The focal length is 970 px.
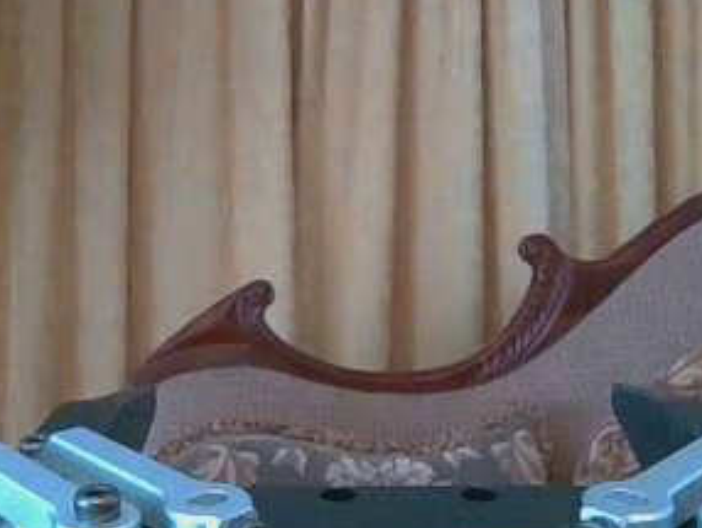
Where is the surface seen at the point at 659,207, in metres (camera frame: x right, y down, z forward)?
(0.789, -0.148, 2.491)

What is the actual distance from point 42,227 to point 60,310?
20.8cm

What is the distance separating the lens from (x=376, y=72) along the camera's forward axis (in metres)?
2.39

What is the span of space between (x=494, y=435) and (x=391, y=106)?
3.198 feet

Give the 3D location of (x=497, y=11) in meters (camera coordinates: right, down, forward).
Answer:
(0.366, -0.638, 2.398)

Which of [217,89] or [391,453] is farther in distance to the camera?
[217,89]

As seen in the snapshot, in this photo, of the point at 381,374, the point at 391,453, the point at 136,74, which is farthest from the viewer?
the point at 136,74

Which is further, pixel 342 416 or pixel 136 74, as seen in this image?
pixel 136 74

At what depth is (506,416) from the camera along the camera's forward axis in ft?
5.81

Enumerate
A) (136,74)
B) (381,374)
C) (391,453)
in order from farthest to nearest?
(136,74) > (381,374) > (391,453)

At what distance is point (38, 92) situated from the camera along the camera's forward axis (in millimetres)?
2310

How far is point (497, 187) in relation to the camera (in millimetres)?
2429

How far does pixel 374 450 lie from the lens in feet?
5.59

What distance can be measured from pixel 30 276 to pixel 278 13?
34.69 inches

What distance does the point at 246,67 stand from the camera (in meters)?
2.35

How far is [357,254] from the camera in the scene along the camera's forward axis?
2.42 m

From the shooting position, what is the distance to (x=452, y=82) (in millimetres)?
2404

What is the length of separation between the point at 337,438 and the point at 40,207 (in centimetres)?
106.0

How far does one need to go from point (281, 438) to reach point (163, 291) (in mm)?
843

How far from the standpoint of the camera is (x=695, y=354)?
178.5 cm

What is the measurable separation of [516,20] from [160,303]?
1131 millimetres

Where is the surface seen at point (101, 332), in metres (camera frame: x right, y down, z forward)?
(-0.609, 0.164, 2.372)
